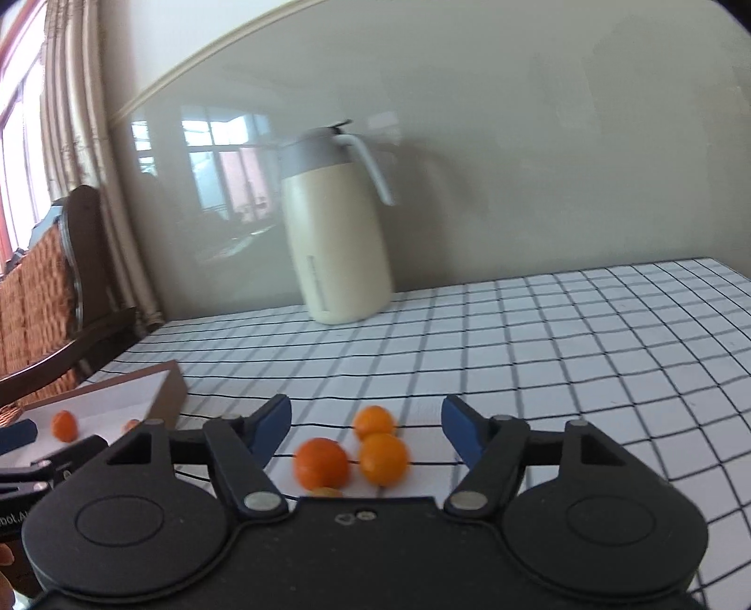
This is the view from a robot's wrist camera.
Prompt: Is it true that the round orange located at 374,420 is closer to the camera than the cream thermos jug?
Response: Yes.

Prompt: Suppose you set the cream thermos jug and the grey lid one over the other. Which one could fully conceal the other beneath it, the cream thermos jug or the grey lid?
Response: The cream thermos jug.

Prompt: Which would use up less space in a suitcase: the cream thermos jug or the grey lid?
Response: The grey lid.

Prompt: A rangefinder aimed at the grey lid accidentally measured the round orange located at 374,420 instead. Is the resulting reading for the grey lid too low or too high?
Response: Too low.

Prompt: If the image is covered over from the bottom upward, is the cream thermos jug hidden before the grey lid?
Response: Yes.

